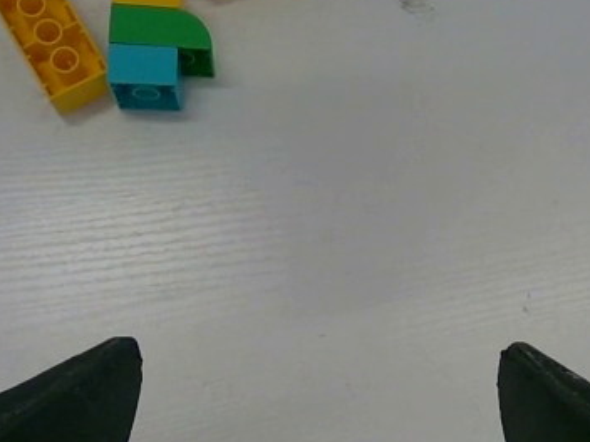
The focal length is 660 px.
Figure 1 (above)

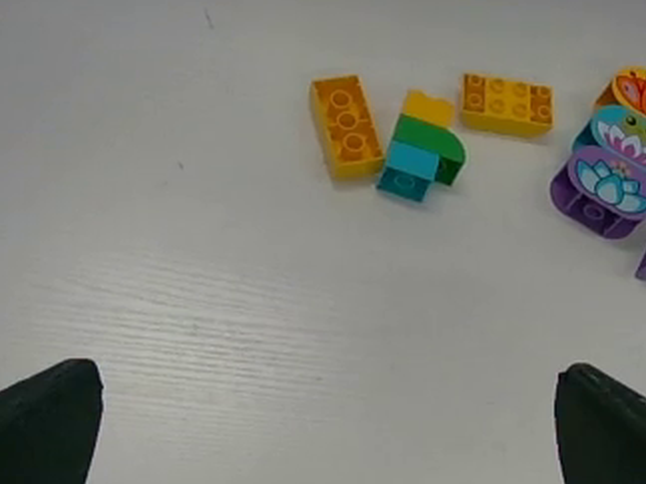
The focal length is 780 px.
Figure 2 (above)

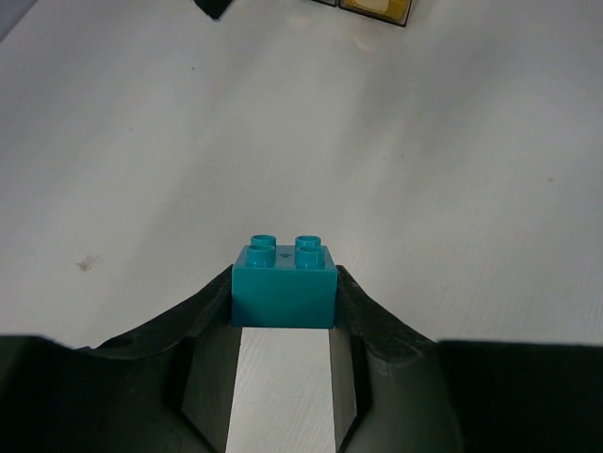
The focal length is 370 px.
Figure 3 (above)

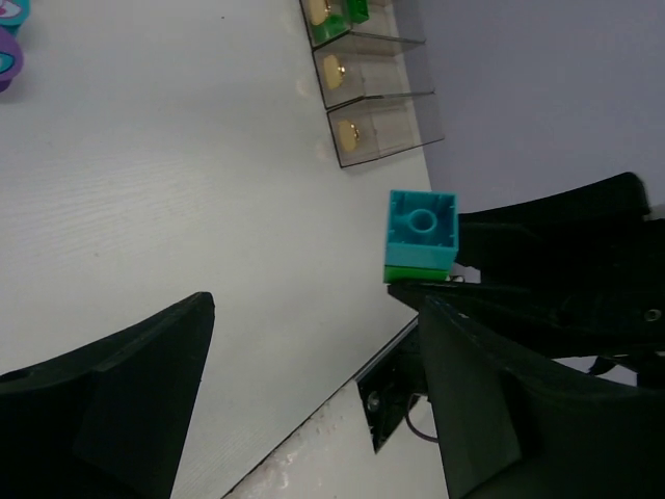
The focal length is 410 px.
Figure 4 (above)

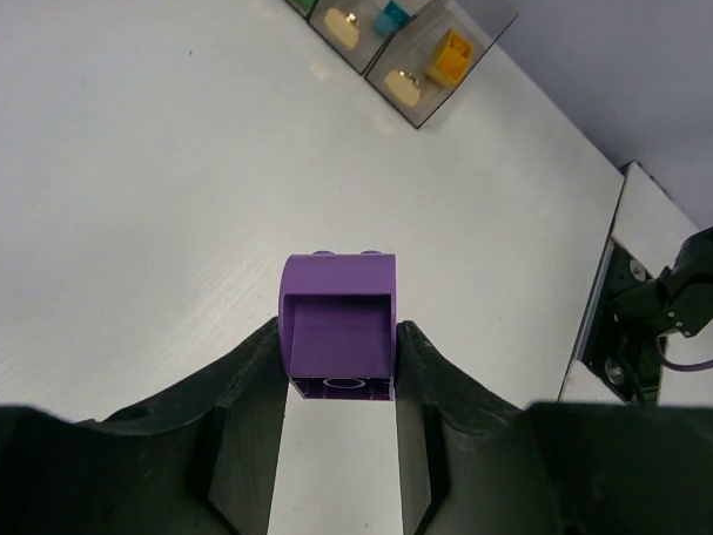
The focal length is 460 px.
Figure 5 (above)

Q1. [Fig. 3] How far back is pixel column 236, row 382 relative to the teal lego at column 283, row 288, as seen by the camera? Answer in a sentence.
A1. Taking the teal lego at column 283, row 288 as the reference, pixel column 236, row 382 is farther away by 0.180 meters.

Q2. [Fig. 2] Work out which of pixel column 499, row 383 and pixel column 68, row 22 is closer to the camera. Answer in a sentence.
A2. Comparing pixel column 499, row 383 with pixel column 68, row 22, the nearer to the camera is pixel column 499, row 383.

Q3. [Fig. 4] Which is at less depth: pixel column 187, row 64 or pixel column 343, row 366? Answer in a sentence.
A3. Looking at pixel column 187, row 64 and pixel column 343, row 366, the camera sits closer to pixel column 187, row 64.

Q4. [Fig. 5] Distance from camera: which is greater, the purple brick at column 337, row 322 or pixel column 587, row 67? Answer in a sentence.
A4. Of the purple brick at column 337, row 322 and pixel column 587, row 67, the camera is farther from pixel column 587, row 67.

